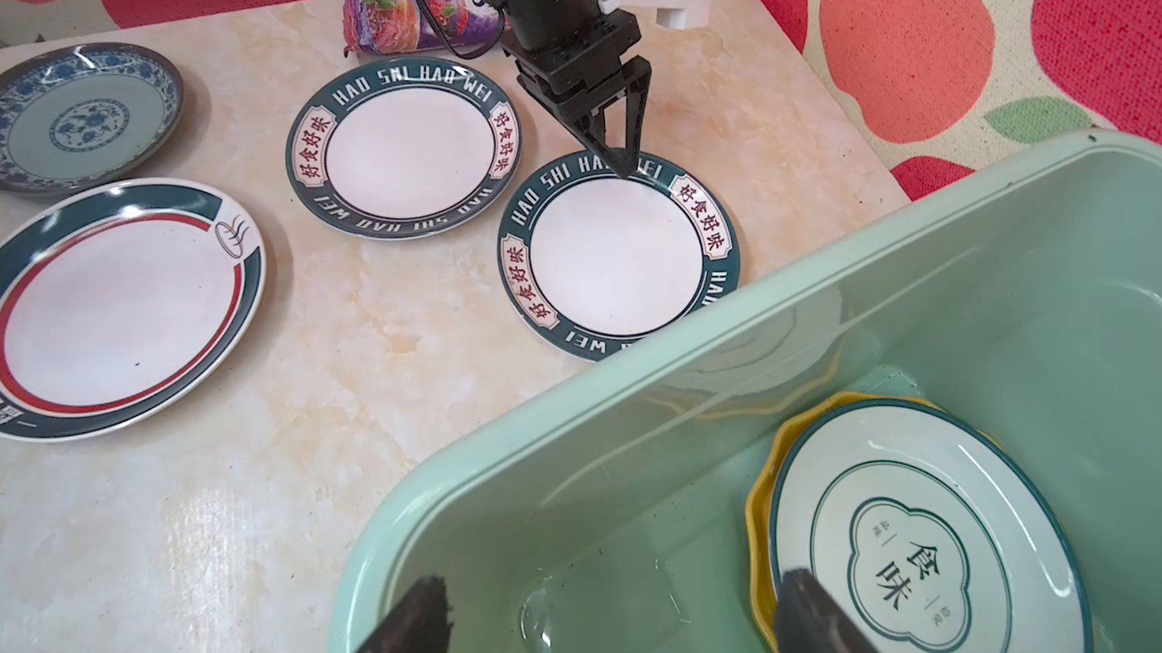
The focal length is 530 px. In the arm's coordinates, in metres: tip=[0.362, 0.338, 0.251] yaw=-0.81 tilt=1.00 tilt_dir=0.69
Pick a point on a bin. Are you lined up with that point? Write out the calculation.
Bin: at (1079, 298)
Where the gripper would land if it went straight down: (562, 619)
Gap right in the image: about 0.256 m
Gap up in the image: about 0.132 m
Image right, in the arm's axes = (cos(yaw), sin(yaw)) = (cos(-0.81), sin(-0.81)) = (0.689, -0.724)
Image up, in the arm's axes = (-sin(yaw), cos(yaw)) = (0.724, 0.689)
Move = gap right * image right + gap up * image up = 0.256 * (0.689, -0.724) + 0.132 * (0.724, 0.689) = (0.272, -0.094) m
Target = tip + move = (0.362, 0.338) + (0.272, -0.094) = (0.634, 0.244) m
Distance to move = sqrt(0.272^2 + (-0.094)^2) = 0.288 m
Lined up (within 0.02 m)? 0.288 >= 0.02, so no
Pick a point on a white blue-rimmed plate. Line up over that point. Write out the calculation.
White blue-rimmed plate: at (911, 516)
Where the gripper would land if it went straight down: (562, 619)
Gap right in the image: about 0.205 m
Gap up in the image: about 0.049 m
Image right, in the arm's axes = (cos(yaw), sin(yaw)) = (cos(-0.81), sin(-0.81)) = (0.689, -0.724)
Image up, in the arm's axes = (-sin(yaw), cos(yaw)) = (0.724, 0.689)
Move = gap right * image right + gap up * image up = 0.205 * (0.689, -0.724) + 0.049 * (0.724, 0.689) = (0.177, -0.115) m
Target = tip + move = (0.362, 0.338) + (0.177, -0.115) = (0.539, 0.223) m
Distance to move = sqrt(0.177^2 + (-0.115)^2) = 0.211 m
Lined up before the move (within 0.02 m)? 0.211 >= 0.02, so no
